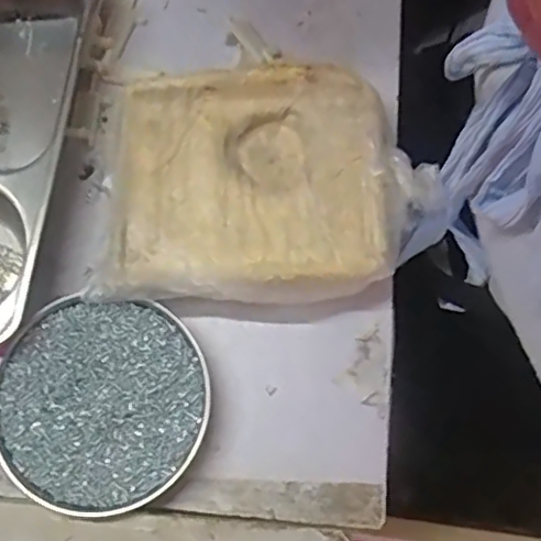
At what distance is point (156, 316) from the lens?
0.42m

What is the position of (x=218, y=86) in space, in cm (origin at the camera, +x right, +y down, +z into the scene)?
(-3.6, -12.6, 44.3)

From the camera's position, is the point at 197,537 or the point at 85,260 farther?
the point at 85,260

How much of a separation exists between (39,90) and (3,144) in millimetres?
50

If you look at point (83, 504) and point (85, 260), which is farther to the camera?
point (85, 260)

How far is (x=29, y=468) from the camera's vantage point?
39.0cm

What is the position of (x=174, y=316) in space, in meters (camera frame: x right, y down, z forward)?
(-0.063, 0.030, 0.421)

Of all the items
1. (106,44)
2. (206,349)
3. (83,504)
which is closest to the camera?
(83,504)

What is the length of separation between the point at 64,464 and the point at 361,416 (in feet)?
0.62

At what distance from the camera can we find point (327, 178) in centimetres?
43.0

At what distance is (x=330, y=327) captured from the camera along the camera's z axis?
428 millimetres

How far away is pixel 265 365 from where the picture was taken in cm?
42.3

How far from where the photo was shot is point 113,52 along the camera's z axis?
477 mm

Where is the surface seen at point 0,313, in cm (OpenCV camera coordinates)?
(-16.8, 2.7, 39.8)

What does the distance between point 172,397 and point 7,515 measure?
0.406 ft

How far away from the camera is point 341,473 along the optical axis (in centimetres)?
40.4

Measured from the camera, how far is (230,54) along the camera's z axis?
19.29 inches

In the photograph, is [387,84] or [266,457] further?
[387,84]

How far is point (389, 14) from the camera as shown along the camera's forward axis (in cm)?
49.2

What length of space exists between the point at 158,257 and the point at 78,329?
7.0 cm

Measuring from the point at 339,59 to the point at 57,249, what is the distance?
0.813 ft

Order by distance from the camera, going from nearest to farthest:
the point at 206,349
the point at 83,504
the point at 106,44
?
the point at 83,504 < the point at 206,349 < the point at 106,44

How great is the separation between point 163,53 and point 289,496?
333 mm
